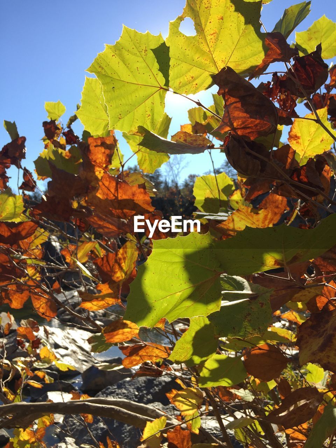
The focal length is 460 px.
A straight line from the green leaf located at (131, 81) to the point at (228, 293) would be thirty-two centimetres long.
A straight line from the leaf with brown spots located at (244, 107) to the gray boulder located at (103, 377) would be four hundred six centimetres long.
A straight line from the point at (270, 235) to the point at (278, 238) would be one centimetre long.
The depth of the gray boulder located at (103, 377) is four hundred twenty-three centimetres.
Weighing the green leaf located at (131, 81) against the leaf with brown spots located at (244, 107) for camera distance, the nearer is the leaf with brown spots.
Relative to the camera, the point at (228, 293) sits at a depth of fifty-four centimetres.
